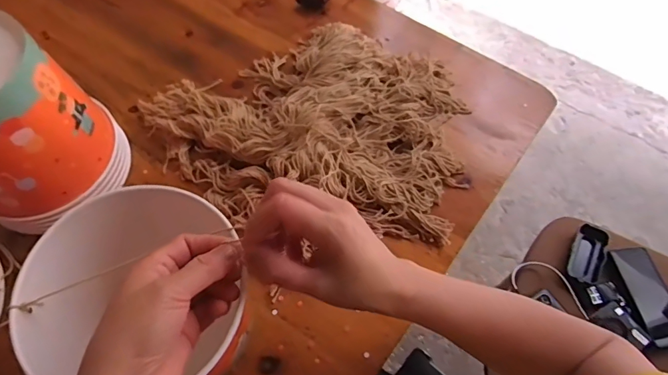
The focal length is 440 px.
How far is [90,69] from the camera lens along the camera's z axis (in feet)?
1.89

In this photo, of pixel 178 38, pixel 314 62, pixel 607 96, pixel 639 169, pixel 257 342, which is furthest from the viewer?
pixel 607 96

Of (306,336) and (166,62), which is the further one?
(166,62)

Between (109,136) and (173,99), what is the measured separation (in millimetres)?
93

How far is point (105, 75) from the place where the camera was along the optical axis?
22.65 inches

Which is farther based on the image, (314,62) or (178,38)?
(178,38)

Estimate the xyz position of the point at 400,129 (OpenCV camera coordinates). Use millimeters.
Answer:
(77, -67, 518)

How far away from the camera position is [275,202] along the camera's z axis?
0.28m

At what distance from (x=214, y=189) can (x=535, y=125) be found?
39.5 centimetres

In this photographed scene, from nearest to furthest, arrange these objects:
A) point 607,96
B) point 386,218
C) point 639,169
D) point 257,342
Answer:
point 257,342
point 386,218
point 639,169
point 607,96

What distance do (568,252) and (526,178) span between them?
57.1cm

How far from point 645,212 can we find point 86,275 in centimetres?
138.1

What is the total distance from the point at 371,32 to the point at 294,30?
10.6 cm

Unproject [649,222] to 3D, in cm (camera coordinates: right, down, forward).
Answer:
(88.3, 9.8, 123.3)

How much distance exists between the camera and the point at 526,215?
4.138 feet

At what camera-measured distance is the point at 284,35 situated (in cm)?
62.1

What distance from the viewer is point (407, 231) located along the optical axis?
1.552ft

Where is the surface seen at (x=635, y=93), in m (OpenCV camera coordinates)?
(0.985, -0.304, 1.460)

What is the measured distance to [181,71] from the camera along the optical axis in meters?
0.58

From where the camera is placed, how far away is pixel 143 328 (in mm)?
249

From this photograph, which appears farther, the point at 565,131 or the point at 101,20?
the point at 565,131

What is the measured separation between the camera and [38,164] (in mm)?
401

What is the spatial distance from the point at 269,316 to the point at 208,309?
12.0 centimetres
